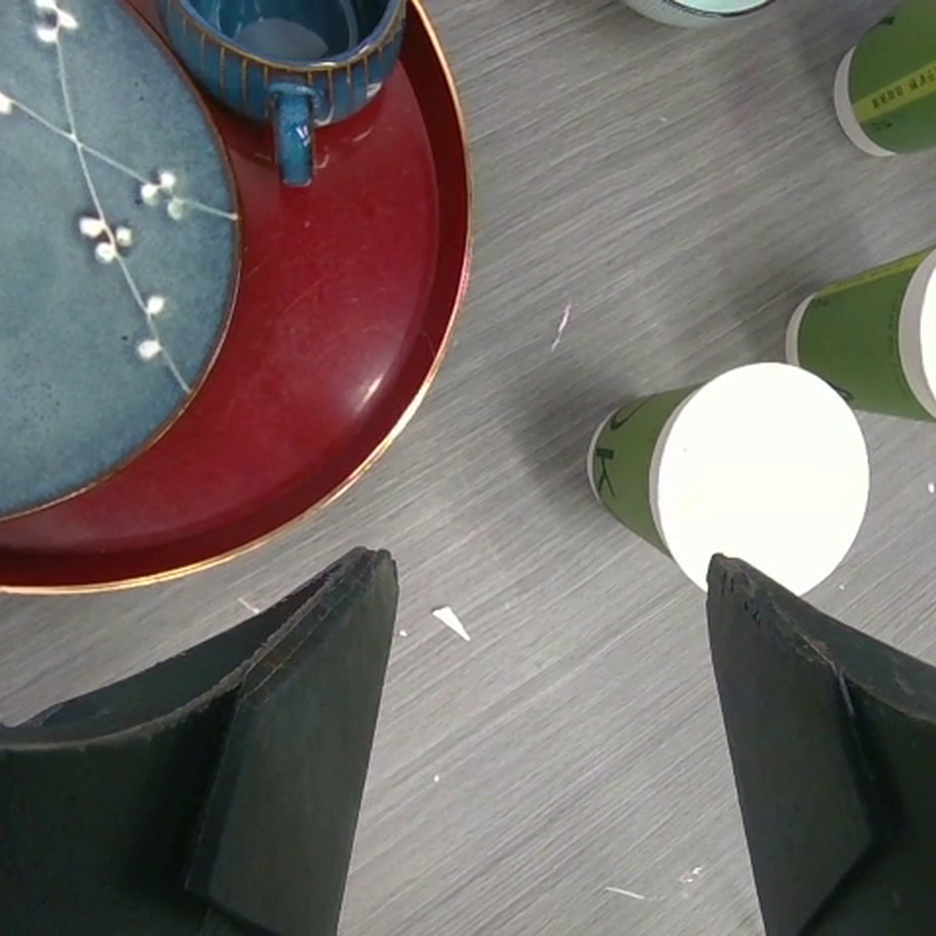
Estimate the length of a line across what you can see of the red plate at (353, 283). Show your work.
Physical span ≈ 24.5 cm
Opposite edges: (101, 590), (444, 60)
Apparent span = √((444 - 101)² + (590 - 60)²) = 631 px
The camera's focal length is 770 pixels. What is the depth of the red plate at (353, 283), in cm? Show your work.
Depth = focal length · physical span / apparent span = 770 · 24.5 / 631 = 29.9 cm
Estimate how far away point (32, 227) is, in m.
0.276
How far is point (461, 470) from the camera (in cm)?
35.1
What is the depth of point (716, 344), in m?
0.387
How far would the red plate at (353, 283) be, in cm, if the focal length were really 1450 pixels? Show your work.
Depth = focal length · physical span / apparent span = 1450 · 24.5 / 631 = 56.3 cm
